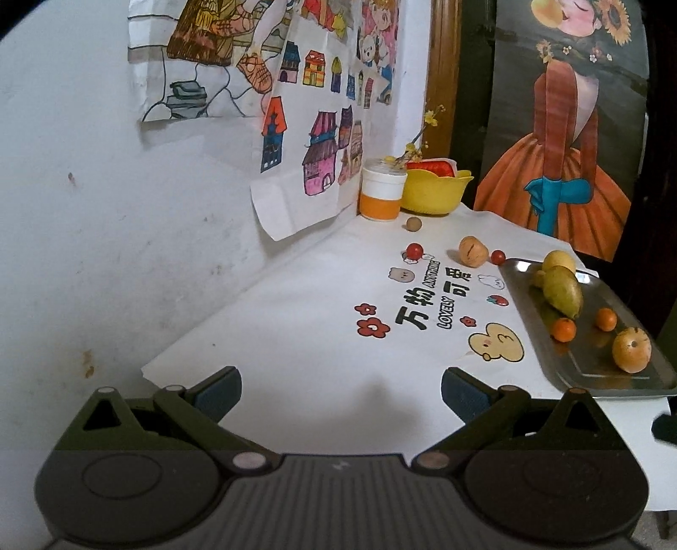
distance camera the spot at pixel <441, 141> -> Maybe 70.6 cm.
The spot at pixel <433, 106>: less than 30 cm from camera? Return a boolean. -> false
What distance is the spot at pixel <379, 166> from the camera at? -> The depth is 54.4 cm.
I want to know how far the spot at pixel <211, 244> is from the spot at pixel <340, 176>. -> Around 24.7 cm.
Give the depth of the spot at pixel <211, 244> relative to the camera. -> I'd estimate 25.8 cm.
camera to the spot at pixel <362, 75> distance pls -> That's 43.7 cm.
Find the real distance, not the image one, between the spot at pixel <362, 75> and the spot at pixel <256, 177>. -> ~31.8 cm
